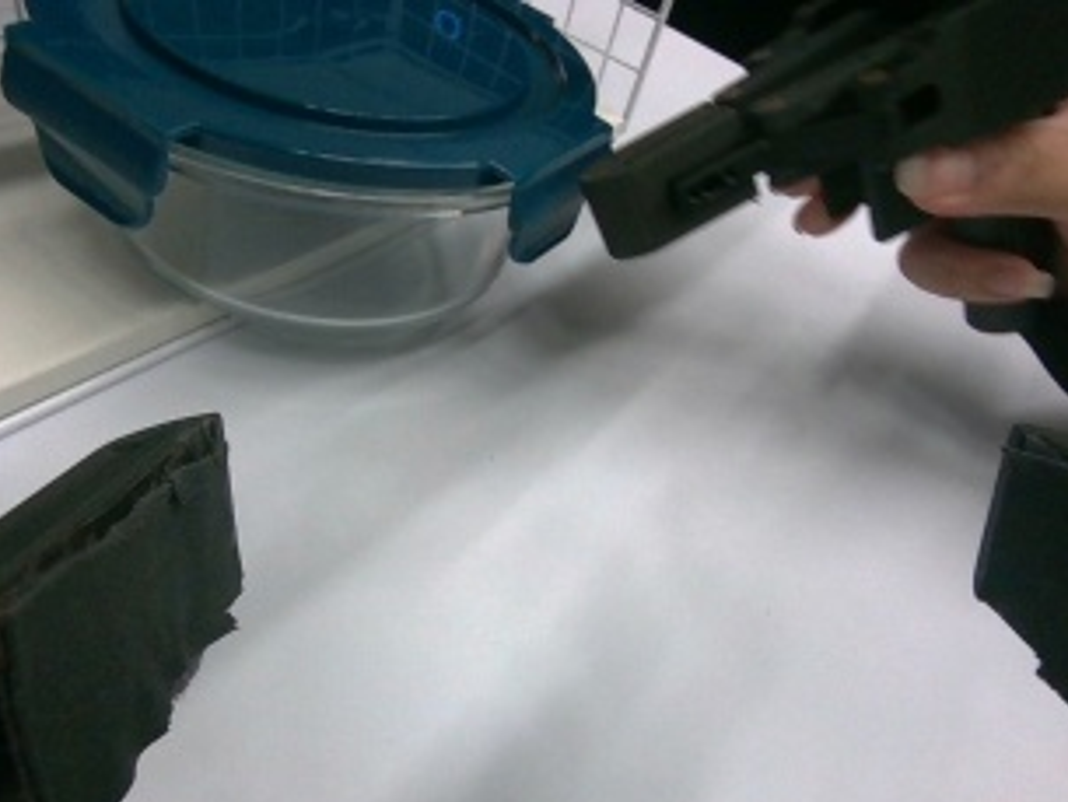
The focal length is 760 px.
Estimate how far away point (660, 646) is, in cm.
19.9
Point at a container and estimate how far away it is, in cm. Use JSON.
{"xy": [330, 152], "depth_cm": 17.5}
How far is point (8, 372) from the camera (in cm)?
18.6
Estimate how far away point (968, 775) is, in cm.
19.6
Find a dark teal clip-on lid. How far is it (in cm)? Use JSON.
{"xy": [397, 127], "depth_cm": 18.9}
